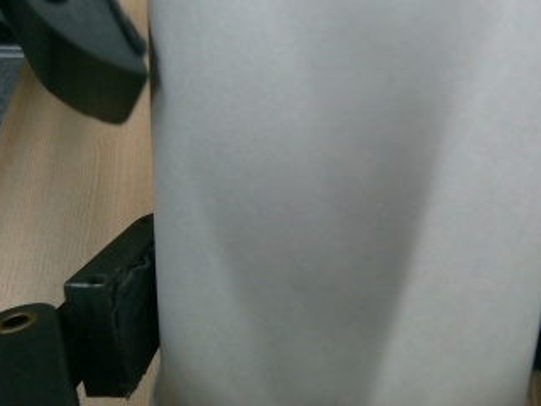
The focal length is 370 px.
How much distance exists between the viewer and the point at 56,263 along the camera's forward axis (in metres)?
0.171

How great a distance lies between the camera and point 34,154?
203mm

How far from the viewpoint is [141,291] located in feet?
0.239

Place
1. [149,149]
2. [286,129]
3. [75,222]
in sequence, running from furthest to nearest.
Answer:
1. [149,149]
2. [75,222]
3. [286,129]

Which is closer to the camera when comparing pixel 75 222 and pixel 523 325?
pixel 523 325

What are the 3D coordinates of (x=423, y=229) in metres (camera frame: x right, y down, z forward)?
(0.021, 0.004, 0.048)

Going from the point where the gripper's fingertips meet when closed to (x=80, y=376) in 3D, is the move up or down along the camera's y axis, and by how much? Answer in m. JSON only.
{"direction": "down", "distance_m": 0.025}

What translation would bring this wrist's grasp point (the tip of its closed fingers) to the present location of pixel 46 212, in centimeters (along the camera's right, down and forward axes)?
(-12.5, -0.2, 7.4)

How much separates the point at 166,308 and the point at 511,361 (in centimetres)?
6.0

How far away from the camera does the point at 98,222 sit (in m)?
0.182

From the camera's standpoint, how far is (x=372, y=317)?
52 millimetres

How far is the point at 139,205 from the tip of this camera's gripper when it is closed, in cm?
11.3

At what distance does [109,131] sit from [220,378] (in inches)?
7.30

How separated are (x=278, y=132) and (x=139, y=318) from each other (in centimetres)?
4.8

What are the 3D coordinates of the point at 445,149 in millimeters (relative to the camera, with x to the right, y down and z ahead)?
(22, -7, 45)

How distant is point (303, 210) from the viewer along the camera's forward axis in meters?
0.050

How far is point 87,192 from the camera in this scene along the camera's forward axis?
0.628 feet

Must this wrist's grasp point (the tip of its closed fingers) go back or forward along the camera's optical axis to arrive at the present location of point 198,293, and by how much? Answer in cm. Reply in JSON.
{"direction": "back", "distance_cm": 5.2}

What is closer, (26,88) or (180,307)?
(180,307)

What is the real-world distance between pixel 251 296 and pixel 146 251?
30 mm

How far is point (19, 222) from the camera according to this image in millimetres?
182

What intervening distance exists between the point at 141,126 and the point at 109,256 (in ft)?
0.521

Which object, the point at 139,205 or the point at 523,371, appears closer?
the point at 523,371

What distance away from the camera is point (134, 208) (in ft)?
0.614

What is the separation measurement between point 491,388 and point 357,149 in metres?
0.047

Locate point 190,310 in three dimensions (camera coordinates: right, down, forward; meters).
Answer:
(-0.013, 0.018, 0.062)

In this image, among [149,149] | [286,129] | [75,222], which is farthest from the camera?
[149,149]
